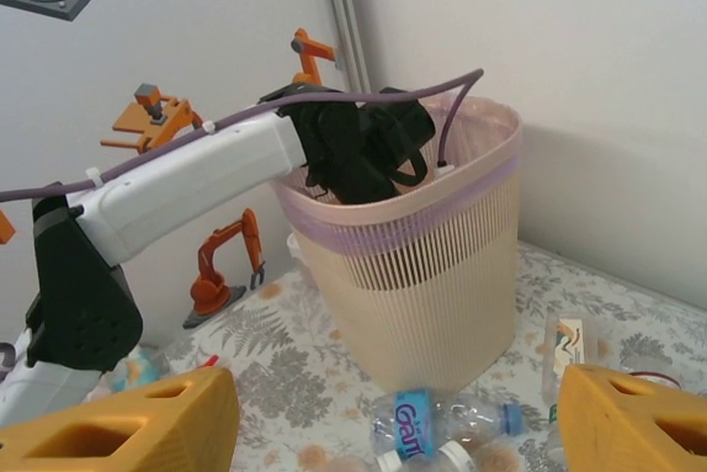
- Looking at the image, how far left or right of the fingertips is the bin at x=425, y=275?
[A] right by 1.1 in [B] left by 1.1 in
- A
- The bin at x=425, y=275: how far in front of the fingers, along the direction the hand points?
[A] 12.7 in [B] 8.0 in
- A
